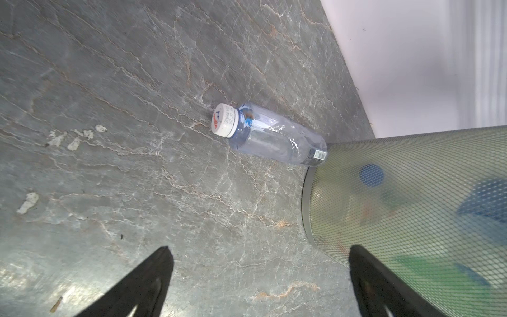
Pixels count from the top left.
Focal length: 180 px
<question>Please give the horizontal and the vertical move that line up the jaws with the white cap seen at <225, 120>. Spell it out.</question>
<answer>left by twenty-nine millimetres; up by thirty-six millimetres</answer>
